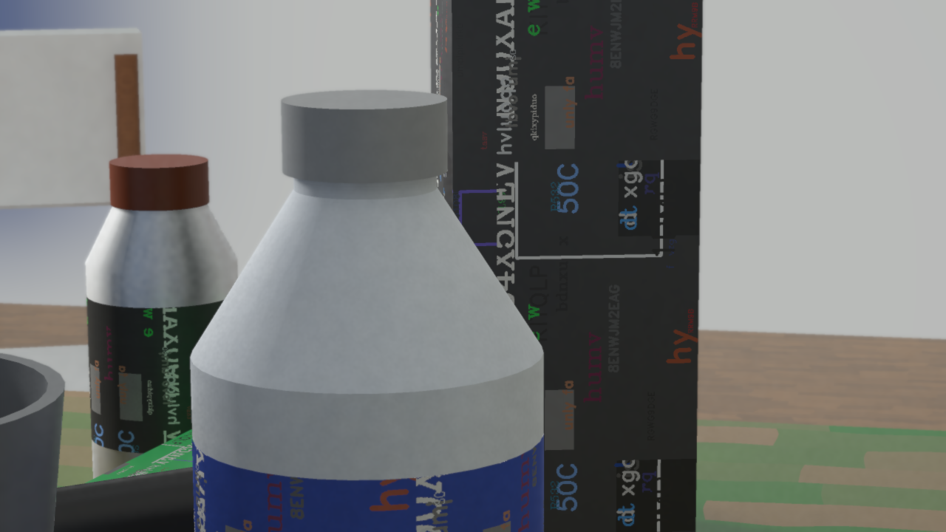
camera to the bottle seen at column 367, row 347 distance pls
[1] 74.1 centimetres [2] 22.3 centimetres [3] 40.6 centimetres
3
Report the point-to-point distance between pixel column 604, row 145 and the bottle seen at column 367, row 347.
[1] 36.3 centimetres [2] 18.5 centimetres
2
I want to know how far pixel column 885, row 400 is from the camera.
[1] 909.5 centimetres [2] 1291.3 centimetres [3] 451.1 centimetres [4] 640.5 centimetres
3
